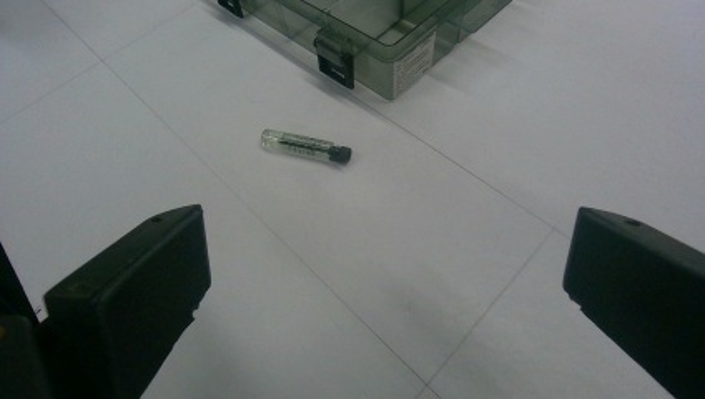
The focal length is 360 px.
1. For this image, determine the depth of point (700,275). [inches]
About 2.4 inches
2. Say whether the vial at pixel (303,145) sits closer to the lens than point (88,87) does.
Yes
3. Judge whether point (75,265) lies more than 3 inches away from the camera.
Yes
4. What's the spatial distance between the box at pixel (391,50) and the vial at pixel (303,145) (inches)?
About 2.7 inches
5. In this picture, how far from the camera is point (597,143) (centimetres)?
About 18.9 centimetres
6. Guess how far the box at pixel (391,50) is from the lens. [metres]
About 0.179 metres
